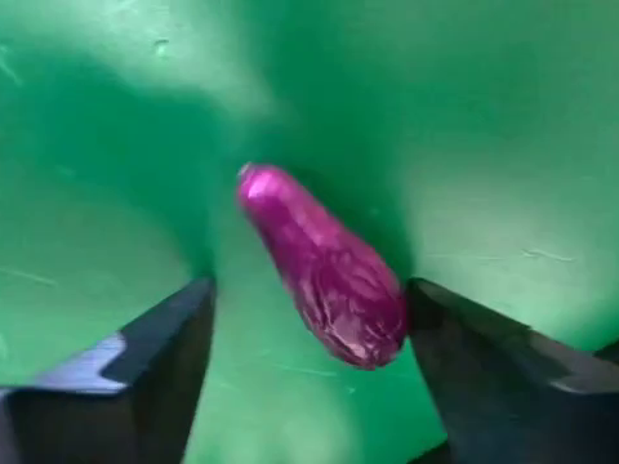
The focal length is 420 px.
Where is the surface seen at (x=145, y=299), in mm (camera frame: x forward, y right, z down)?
(114, -46, 19)

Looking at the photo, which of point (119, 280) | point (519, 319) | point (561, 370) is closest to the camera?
point (561, 370)

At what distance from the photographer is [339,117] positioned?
0.305 ft

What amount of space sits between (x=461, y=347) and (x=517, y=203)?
4.9 centimetres

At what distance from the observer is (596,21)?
9.1 centimetres

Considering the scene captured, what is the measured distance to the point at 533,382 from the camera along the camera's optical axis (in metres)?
0.06

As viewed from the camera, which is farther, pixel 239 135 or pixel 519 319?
pixel 519 319

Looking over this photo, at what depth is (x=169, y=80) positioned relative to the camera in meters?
0.08

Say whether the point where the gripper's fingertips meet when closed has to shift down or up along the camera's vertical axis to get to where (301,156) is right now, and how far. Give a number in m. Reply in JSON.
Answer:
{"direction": "up", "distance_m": 0.036}

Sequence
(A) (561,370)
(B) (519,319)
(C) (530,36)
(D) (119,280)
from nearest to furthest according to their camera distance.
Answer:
(A) (561,370) → (C) (530,36) → (D) (119,280) → (B) (519,319)

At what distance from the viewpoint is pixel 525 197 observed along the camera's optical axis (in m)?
0.11

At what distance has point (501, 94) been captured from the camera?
0.10 m

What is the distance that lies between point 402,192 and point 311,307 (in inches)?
1.54

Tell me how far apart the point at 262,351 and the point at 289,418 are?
1.47 inches

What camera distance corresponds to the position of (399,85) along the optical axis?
0.299ft

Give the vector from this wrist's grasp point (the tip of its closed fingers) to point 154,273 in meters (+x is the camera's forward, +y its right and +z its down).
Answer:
(0.001, -0.045, -0.007)

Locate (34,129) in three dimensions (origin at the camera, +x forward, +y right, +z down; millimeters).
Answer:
(84, -58, -22)

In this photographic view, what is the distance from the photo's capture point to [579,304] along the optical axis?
0.445 ft

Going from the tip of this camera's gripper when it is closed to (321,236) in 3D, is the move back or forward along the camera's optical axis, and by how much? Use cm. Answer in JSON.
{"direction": "back", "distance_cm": 2.4}

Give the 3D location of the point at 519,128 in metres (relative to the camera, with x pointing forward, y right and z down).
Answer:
(0.101, 0.049, -0.024)

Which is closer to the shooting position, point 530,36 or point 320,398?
point 530,36

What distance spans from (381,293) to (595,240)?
75mm

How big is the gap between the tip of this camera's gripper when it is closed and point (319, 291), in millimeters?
24

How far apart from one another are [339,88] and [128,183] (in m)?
0.05

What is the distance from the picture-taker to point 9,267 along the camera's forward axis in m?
0.10

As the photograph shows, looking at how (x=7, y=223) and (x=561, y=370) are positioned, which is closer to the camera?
(x=561, y=370)
